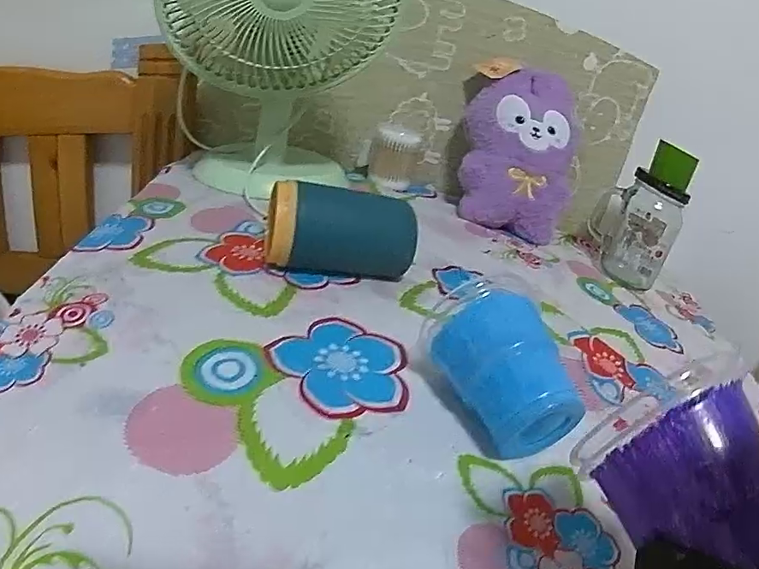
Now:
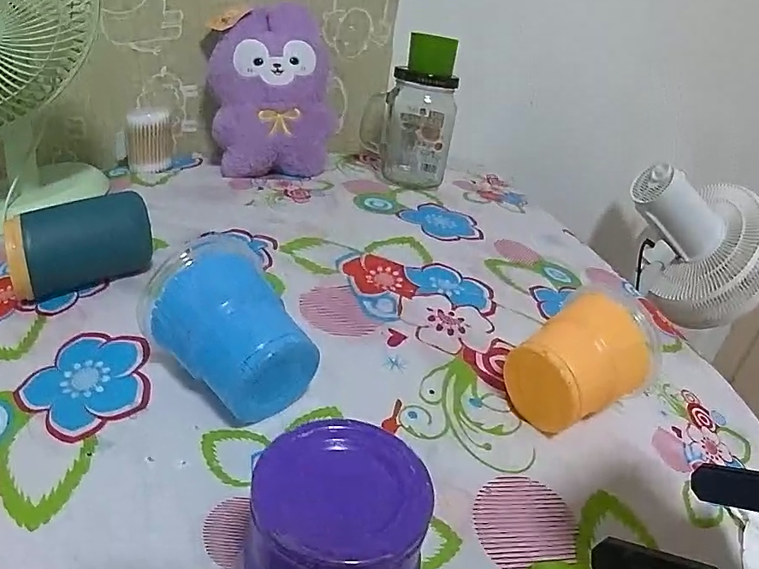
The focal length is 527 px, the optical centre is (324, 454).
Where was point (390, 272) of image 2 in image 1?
[613, 360]
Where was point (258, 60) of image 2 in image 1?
[520, 118]
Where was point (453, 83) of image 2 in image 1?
[684, 199]
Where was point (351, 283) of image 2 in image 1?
[583, 359]
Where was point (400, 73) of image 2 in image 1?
[641, 174]
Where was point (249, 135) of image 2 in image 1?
[495, 186]
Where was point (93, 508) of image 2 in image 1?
[348, 490]
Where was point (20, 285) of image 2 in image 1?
[278, 248]
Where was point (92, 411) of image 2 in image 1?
[350, 396]
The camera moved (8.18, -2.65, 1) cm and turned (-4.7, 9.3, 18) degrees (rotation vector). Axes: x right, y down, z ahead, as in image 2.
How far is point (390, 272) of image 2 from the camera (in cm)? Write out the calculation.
Same point in image 1: (613, 360)
Lens distortion: too large to triangulate
Estimated depth ≈ 39.1 cm
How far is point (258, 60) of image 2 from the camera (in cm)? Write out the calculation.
Same point in image 1: (520, 118)
Lens distortion: too large to triangulate
Estimated depth ≈ 44.6 cm
